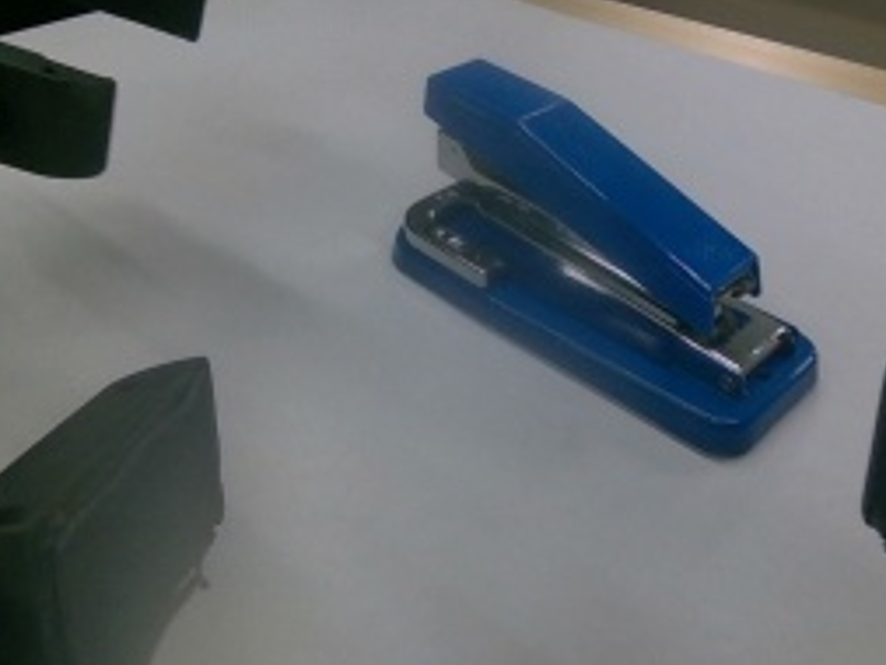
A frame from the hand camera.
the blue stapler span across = 5.8 cm.
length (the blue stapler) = 13.0 cm.
